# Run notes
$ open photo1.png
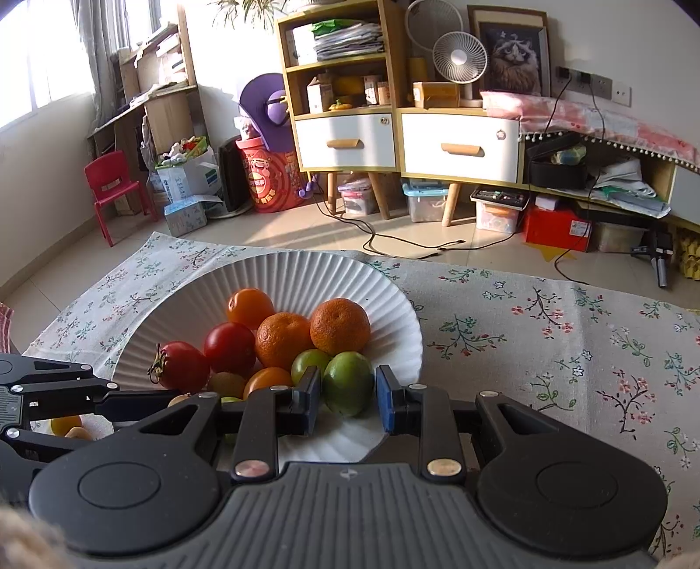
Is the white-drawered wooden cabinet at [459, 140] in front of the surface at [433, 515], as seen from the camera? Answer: no
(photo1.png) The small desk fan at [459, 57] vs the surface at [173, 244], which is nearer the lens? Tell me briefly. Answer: The surface at [173, 244] is closest.
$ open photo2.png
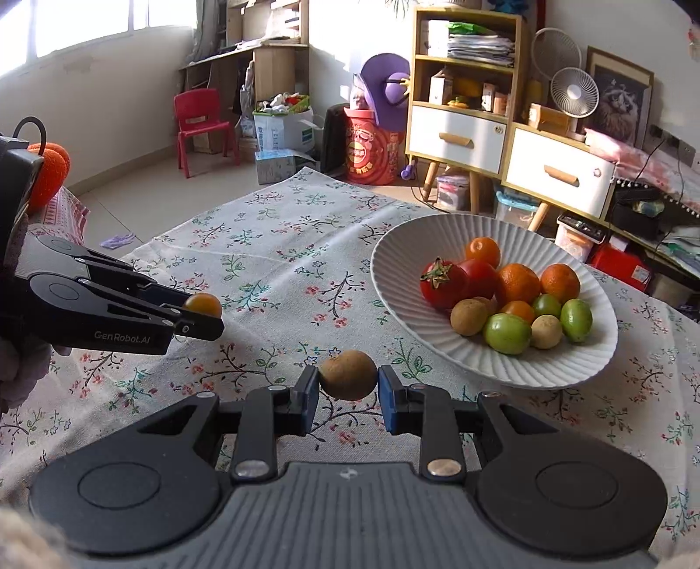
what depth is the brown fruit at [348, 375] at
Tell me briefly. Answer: It's about 13 cm away.
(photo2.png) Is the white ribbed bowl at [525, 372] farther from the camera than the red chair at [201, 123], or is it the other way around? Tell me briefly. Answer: The red chair is the farther one.
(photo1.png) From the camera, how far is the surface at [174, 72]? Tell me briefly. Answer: The camera is 134 cm from the surface at [174, 72].
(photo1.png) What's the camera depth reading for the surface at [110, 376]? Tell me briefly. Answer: Approximately 23 cm.
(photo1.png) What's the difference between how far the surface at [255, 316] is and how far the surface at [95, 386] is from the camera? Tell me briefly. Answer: It's 9 cm deeper.
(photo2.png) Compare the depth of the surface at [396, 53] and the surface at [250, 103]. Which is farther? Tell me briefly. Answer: The surface at [250, 103], it's more distant.
